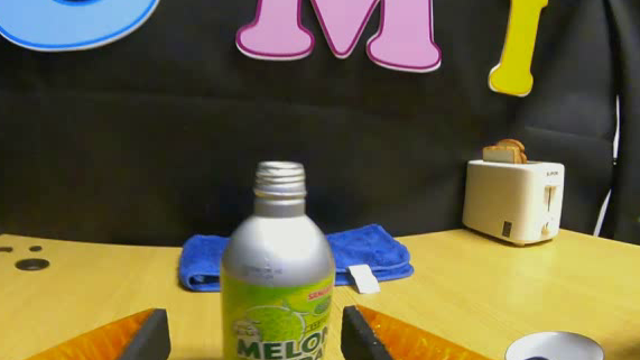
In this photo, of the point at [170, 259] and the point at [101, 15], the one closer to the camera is the point at [101, 15].
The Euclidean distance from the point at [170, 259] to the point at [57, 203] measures 196 millimetres.
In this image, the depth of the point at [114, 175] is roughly 436 millimetres.
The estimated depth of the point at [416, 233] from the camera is 655 millimetres.
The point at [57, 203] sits 422 millimetres from the camera.
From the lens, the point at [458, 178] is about 642 millimetres away.
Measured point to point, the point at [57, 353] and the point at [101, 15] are 456 millimetres apart.
